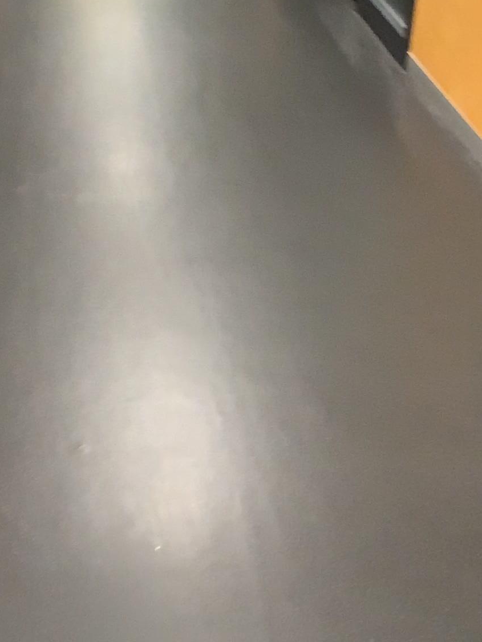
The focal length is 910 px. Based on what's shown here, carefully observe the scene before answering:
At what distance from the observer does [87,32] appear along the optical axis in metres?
3.50

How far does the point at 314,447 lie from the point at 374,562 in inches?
11.2

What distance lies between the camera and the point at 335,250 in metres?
2.41

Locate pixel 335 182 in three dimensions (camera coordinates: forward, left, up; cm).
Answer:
(267, -28, 41)

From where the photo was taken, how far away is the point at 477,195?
8.44 feet

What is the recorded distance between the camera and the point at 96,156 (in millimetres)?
2760

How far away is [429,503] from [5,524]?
30.5 inches

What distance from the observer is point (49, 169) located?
2697 millimetres

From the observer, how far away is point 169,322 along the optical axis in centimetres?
214

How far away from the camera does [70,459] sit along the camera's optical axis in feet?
5.88

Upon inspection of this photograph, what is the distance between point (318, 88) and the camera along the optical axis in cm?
316

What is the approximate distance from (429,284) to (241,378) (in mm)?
582

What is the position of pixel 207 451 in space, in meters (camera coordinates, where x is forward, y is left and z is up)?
(1.82, 0.07, -0.26)

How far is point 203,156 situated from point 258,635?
1.63 metres

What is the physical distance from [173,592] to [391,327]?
0.86 m

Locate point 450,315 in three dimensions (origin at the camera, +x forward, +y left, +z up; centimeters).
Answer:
(218, -49, 2)

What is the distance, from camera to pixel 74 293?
7.29 ft
